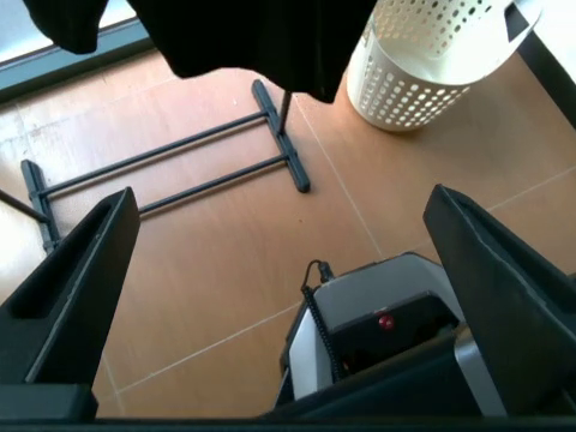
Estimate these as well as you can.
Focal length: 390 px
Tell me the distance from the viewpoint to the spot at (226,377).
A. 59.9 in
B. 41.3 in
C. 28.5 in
B.
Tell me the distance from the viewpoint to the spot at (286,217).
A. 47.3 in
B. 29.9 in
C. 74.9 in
A.
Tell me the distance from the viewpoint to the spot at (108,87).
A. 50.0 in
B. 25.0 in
A.
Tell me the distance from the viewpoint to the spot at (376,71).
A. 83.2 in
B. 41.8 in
B.
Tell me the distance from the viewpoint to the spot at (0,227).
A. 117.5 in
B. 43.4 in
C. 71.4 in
B.
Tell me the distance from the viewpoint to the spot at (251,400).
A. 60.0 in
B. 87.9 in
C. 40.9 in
C.
